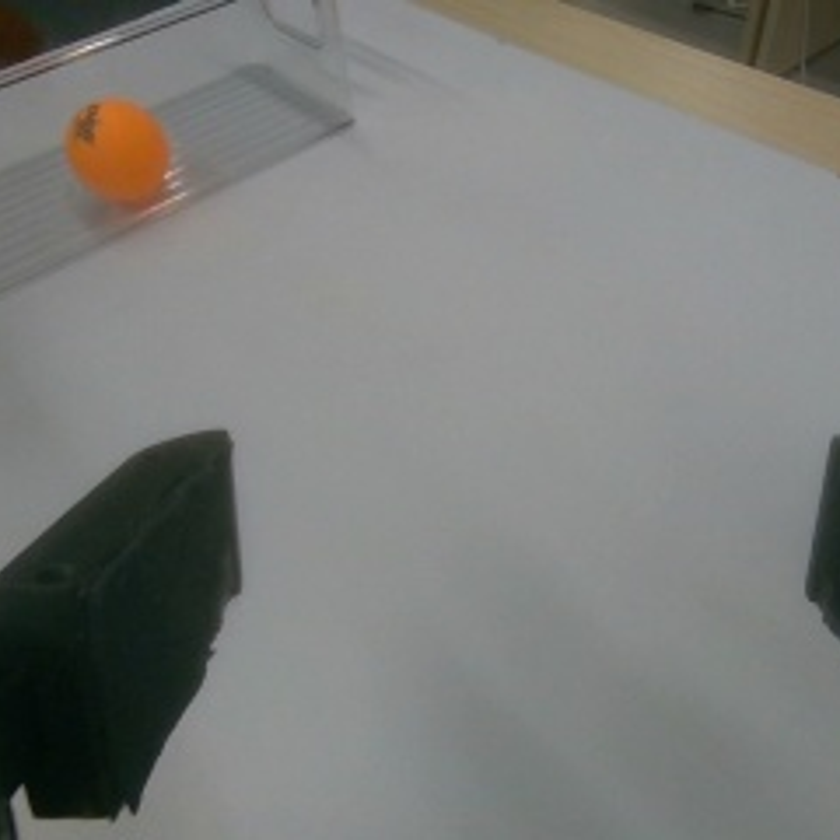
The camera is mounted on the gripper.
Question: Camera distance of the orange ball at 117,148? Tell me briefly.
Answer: Looks like 12.0 inches.

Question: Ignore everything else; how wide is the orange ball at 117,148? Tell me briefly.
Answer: Around 1.5 inches across.

